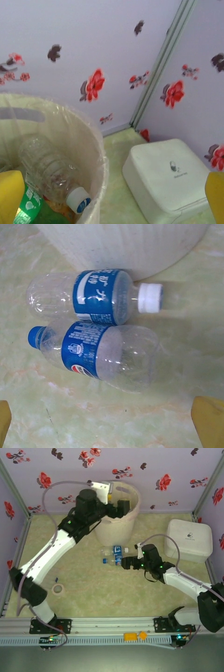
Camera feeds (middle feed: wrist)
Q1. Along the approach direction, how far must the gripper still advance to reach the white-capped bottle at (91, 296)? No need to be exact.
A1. 115mm

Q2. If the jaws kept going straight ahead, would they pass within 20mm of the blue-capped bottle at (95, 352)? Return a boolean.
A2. true

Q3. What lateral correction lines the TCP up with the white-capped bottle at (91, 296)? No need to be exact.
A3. left by 8mm

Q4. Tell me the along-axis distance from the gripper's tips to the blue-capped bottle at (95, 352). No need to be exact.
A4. 72mm

